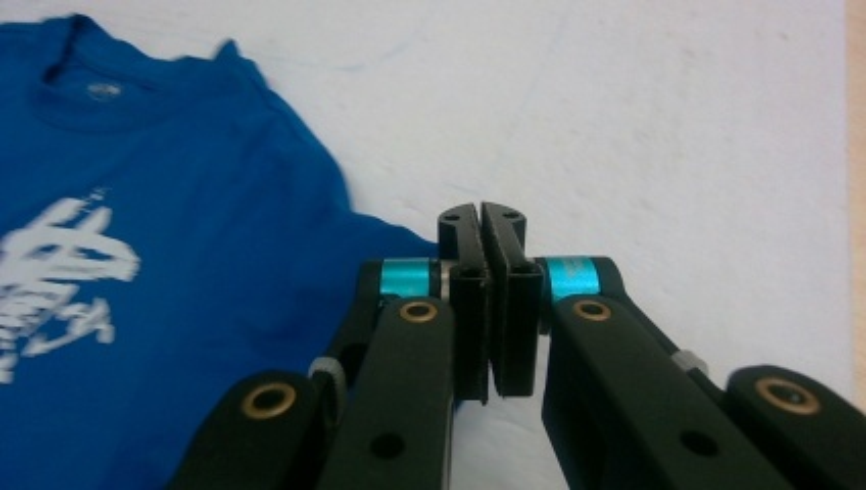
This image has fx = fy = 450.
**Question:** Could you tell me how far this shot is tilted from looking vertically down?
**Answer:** 34 deg.

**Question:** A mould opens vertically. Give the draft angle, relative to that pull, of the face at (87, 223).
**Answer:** 90 deg.

